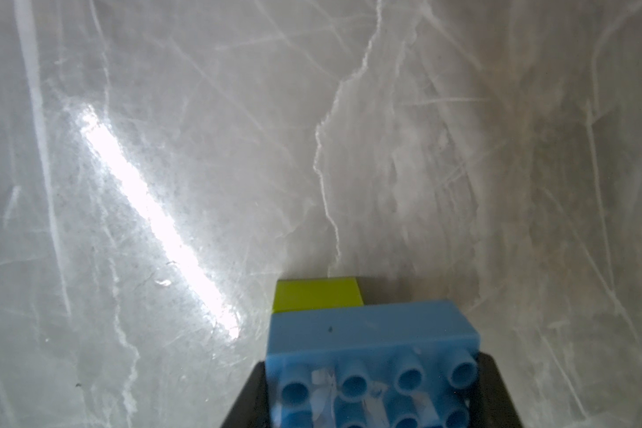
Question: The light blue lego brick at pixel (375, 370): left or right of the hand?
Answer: right

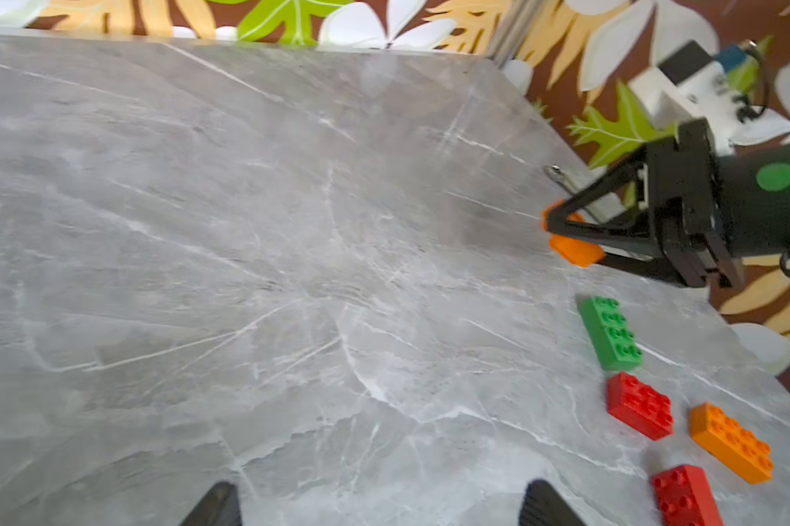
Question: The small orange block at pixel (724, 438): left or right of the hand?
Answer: right

